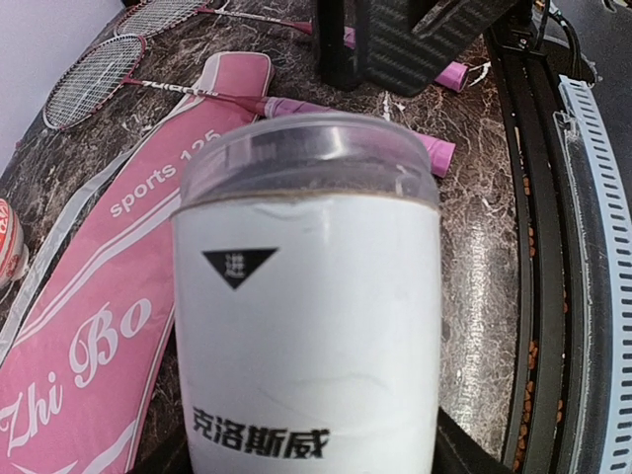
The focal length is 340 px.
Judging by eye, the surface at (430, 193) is 2.8 inches from the camera.
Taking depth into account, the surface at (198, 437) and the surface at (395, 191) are 2.7 inches apart.
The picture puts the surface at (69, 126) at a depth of 15.0 inches.
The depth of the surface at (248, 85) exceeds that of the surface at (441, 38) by 10.3 inches.
